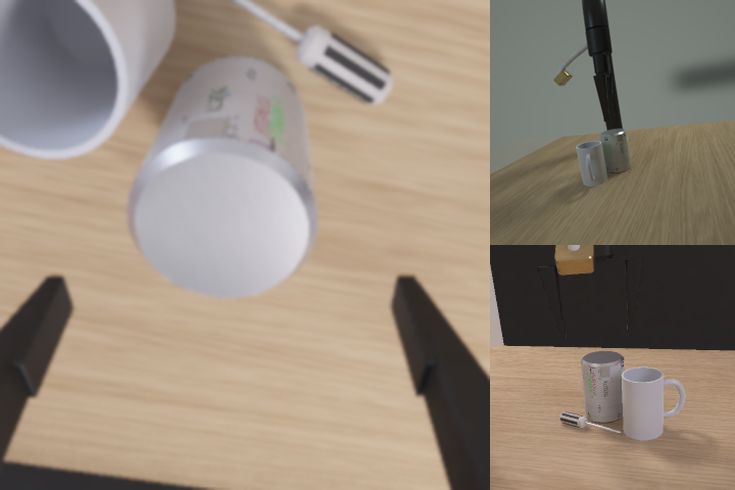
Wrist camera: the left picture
What is the distance between the camera and the can at (228, 182) (m)? Digits only.
0.178
At what distance from the camera does the mug at (45, 41) appear (m)? Digits only.
0.244
Is the screwdriver at (317, 48) nearer the camera than pixel (182, 454), or is it the reverse?
screwdriver at (317, 48)
Give the 3D distance separating the screwdriver at (317, 48) and pixel (182, 454). (in m) Digits only.
0.390
Guess how far pixel (56, 452) is from the lens. (in m) Digits only.
0.484
Seen from the camera, which is farther off, pixel (307, 230) or pixel (322, 413)?
pixel (322, 413)
How much distance lies between the can at (228, 182) and the mug at (45, 41), point to point (m)? Digits only.
0.134
Compute the norm of the vector from pixel (153, 120) to pixel (56, 452). (in m) Digits only.
0.359
